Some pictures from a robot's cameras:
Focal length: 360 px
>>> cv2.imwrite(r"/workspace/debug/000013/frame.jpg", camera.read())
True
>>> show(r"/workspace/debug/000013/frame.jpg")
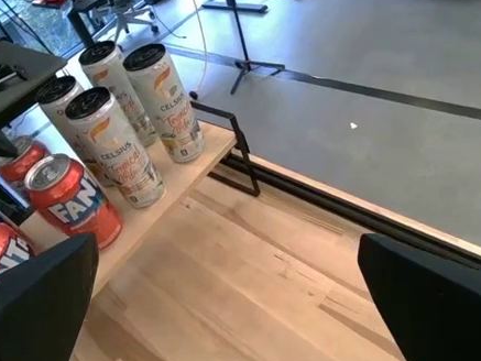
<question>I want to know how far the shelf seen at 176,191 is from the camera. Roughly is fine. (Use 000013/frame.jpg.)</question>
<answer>473 mm</answer>
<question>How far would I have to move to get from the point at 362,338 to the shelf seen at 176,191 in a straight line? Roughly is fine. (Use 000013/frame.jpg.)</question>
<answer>293 mm</answer>
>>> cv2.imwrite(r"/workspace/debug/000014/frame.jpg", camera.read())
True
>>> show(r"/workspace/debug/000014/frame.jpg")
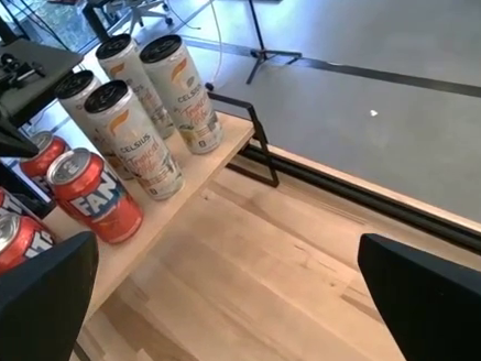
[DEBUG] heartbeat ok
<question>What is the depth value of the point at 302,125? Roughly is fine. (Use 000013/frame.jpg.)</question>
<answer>2026 mm</answer>
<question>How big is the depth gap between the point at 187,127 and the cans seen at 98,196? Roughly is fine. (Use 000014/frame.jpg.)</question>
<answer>94 mm</answer>
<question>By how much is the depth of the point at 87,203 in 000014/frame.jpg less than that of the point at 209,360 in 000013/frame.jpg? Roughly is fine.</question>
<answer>88 mm</answer>
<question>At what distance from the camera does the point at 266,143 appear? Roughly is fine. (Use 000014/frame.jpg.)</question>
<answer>581 mm</answer>
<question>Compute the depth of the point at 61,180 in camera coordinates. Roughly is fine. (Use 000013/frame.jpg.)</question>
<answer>350 mm</answer>
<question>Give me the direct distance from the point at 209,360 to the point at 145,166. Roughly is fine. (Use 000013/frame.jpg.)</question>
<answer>265 mm</answer>
